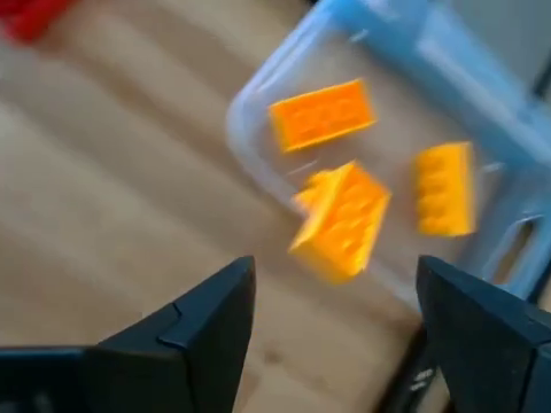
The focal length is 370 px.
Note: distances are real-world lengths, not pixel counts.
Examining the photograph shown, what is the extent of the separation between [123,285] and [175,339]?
20.3 centimetres

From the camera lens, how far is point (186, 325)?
6.7cm

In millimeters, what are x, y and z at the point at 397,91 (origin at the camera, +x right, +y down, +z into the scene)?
(97, -91, 287)

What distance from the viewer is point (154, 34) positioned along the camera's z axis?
258 mm

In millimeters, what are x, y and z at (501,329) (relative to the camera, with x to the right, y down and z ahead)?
(41, 22, 64)

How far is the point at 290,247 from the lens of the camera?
10.56 inches

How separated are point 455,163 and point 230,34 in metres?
0.184

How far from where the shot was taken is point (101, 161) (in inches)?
9.79

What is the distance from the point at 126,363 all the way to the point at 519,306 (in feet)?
0.227

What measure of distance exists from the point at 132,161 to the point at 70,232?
0.192 feet

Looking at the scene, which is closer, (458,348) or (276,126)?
(458,348)

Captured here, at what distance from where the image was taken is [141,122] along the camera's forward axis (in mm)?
254

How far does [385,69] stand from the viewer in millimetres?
284

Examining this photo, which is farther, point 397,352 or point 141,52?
point 397,352

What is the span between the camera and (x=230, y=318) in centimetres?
8.1

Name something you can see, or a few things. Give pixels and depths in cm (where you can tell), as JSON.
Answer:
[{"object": "yellow studded brick", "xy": [341, 218], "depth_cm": 21.8}, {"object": "clear plastic tray", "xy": [505, 137]}]

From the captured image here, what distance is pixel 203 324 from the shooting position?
6.8 cm

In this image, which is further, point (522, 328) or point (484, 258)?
point (484, 258)
